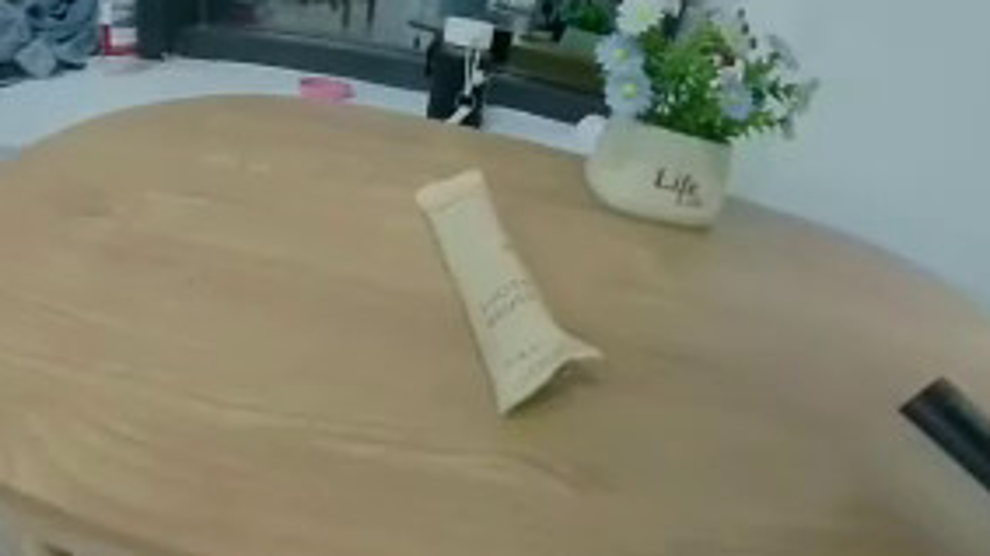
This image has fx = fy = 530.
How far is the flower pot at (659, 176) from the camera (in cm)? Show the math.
Actual size: about 12.4 cm
Edges: (587, 155), (726, 192)
Size in the image = sqrt((726 - 587)^2 + (192 - 155)^2) = 144 px
Depth = focal length * actual size / size in the image = 530 * 12.4 / 144 = 45.6 cm
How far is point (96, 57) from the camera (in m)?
0.713
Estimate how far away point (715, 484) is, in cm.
21.4
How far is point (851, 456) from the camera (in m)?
0.251
